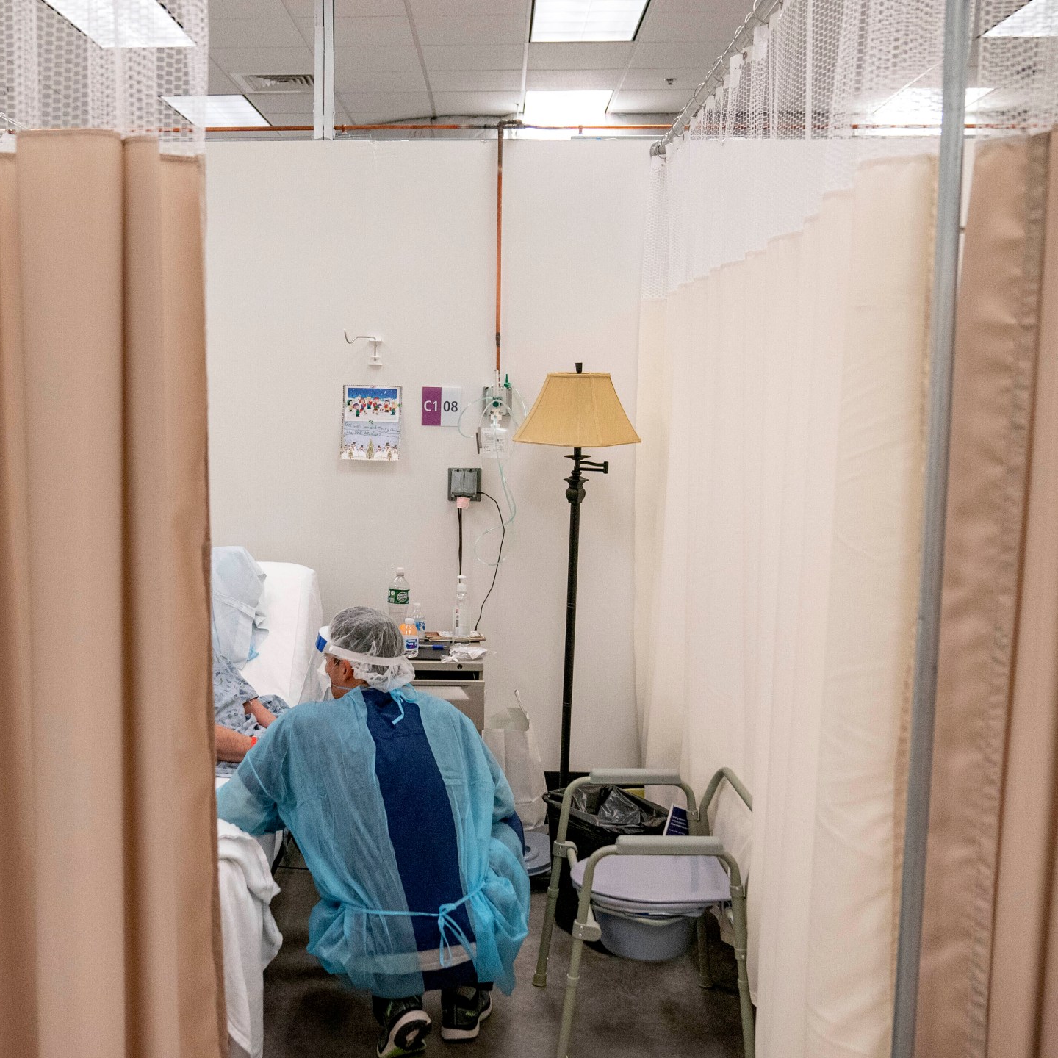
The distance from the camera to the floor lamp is 10.6ft.
